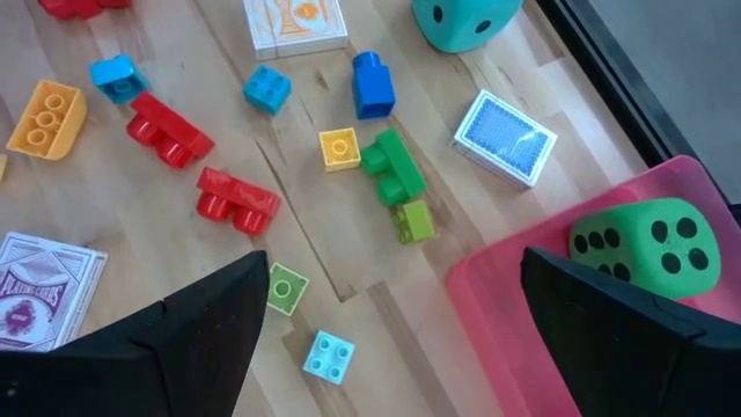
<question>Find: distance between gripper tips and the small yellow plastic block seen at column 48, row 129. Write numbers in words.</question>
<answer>thirty-five centimetres</answer>
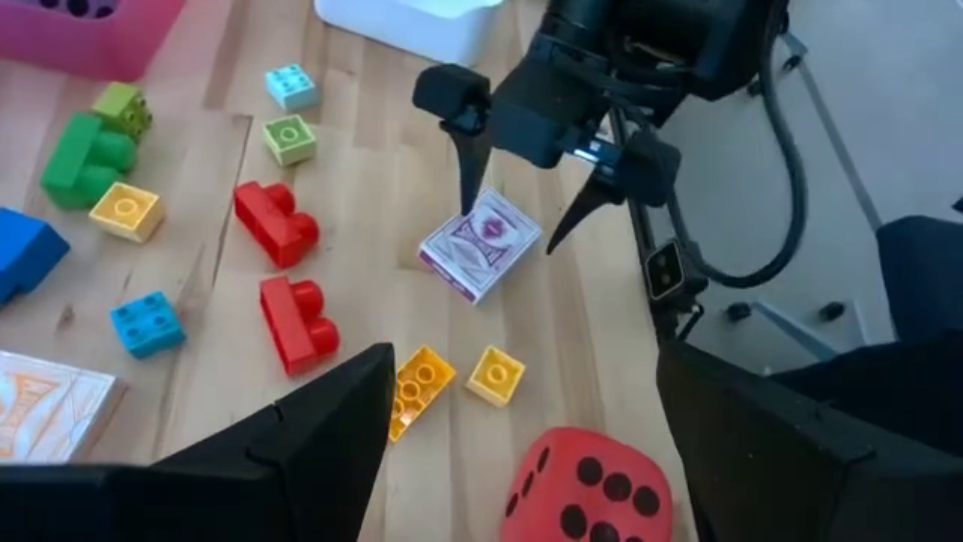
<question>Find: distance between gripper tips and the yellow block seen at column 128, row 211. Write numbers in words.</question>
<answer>thirty-six centimetres</answer>
